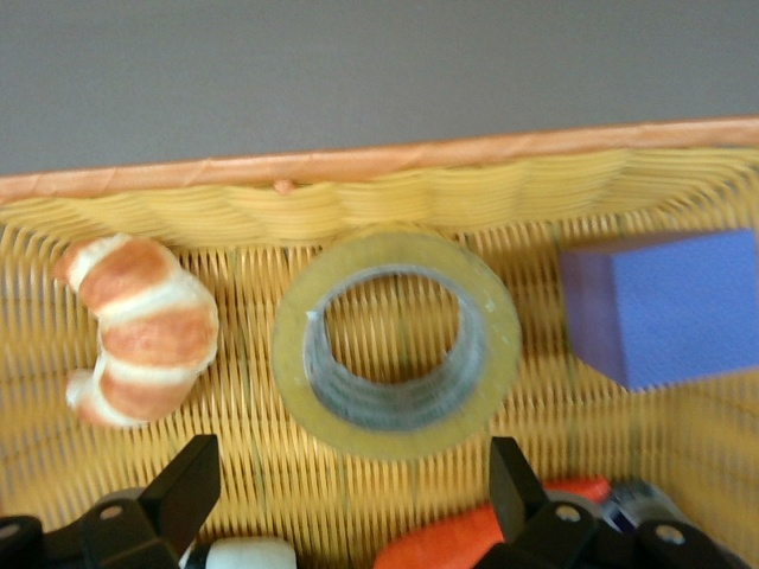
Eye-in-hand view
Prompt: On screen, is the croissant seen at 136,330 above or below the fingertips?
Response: The croissant seen at 136,330 appears above the fingertips in the frame.

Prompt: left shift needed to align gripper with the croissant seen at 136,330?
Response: Yep.

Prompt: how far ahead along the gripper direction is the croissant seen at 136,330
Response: 54 mm ahead.

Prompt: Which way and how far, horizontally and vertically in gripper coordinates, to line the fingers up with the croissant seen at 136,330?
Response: It's 105 mm left and 39 mm up.

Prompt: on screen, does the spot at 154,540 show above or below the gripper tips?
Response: In the picture, the spot at 154,540 is below the gripper tips.

